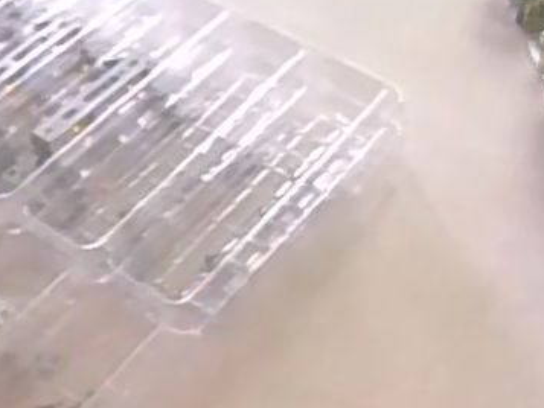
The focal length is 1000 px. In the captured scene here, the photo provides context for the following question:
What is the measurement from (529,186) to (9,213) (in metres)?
0.261

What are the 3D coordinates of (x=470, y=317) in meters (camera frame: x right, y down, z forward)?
(0.095, 0.055, 0.475)

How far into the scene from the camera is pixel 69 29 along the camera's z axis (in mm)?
565

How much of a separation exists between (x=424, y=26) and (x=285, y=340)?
232 millimetres

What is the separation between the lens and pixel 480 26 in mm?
604

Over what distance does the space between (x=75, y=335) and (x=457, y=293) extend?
0.589 feet

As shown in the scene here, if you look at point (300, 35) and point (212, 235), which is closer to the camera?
point (212, 235)

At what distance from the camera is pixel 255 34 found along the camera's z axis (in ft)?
1.787

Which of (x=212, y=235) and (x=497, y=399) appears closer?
(x=497, y=399)

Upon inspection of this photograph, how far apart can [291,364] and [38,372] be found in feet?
0.361

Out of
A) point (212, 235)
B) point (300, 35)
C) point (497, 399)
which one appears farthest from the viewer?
point (300, 35)

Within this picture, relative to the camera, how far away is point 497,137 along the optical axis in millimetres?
548

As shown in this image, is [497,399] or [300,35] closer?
[497,399]

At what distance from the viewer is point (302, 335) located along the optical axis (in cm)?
47.9

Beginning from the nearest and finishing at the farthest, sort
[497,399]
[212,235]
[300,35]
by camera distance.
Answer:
[497,399], [212,235], [300,35]

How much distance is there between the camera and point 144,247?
1.606ft

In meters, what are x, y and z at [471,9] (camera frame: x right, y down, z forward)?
(0.124, -0.121, 0.615)

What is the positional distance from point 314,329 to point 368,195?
0.088 meters

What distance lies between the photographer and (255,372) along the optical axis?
466 millimetres

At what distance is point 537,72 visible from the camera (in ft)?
1.904

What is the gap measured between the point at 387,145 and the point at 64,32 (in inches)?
7.36

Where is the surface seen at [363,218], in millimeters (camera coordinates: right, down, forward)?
(48, 8, 523)

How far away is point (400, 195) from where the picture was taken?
531mm
